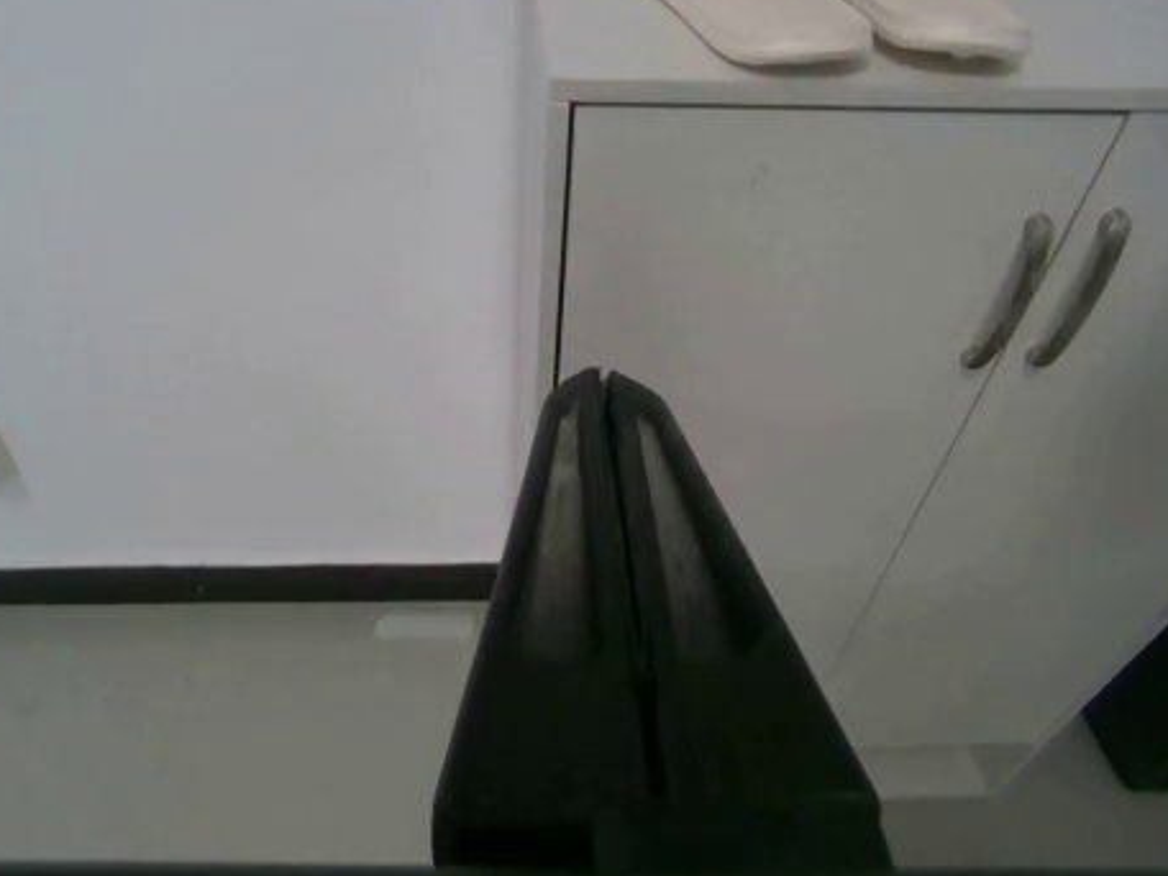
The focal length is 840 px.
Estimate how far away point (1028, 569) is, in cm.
52.2
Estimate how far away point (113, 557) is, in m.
0.820
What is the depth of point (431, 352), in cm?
67.2
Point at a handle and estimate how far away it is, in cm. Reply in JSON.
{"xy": [1036, 231], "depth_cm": 34.5}
